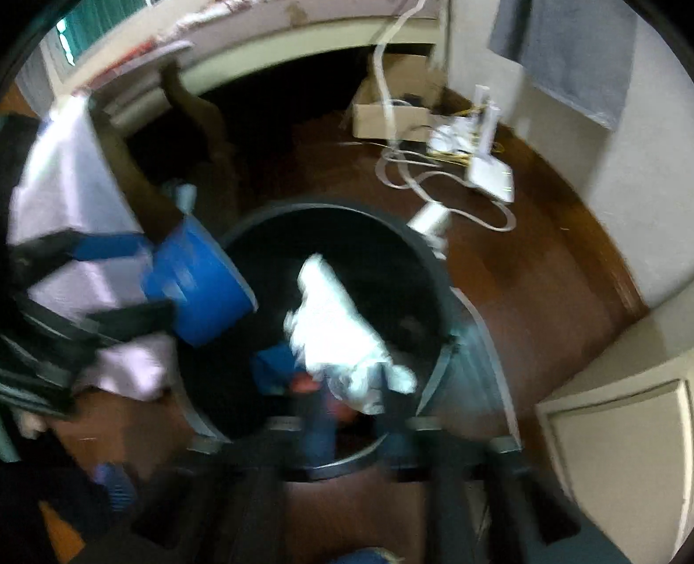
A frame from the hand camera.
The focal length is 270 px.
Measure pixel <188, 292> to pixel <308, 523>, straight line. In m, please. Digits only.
0.403
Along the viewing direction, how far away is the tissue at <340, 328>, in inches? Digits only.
5.3
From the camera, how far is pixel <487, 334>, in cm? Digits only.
41.4
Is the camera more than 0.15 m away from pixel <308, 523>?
Yes
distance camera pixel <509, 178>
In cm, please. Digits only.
55.7
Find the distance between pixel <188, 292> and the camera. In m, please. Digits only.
0.136
